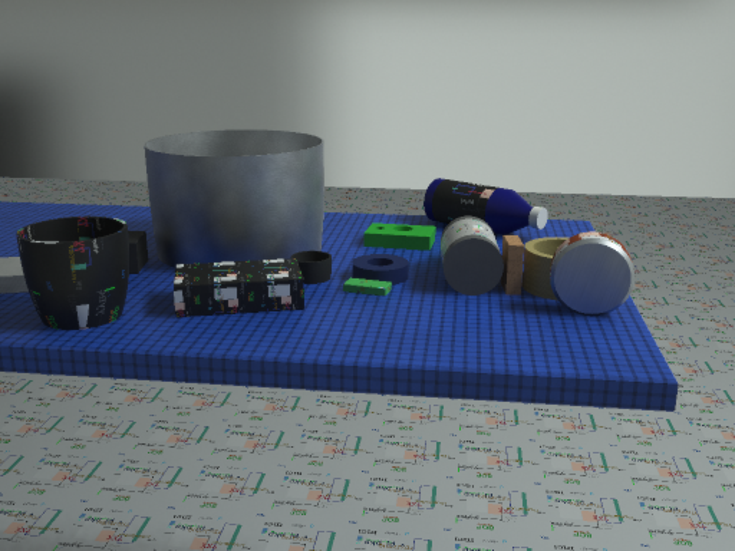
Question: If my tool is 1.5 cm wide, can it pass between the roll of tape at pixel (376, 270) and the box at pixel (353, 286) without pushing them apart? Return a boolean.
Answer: false

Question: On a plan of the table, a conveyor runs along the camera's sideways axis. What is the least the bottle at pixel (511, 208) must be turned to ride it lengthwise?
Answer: about 41 degrees

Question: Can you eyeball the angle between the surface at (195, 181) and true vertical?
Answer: about 0 degrees

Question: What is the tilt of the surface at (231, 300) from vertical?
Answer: about 0 degrees

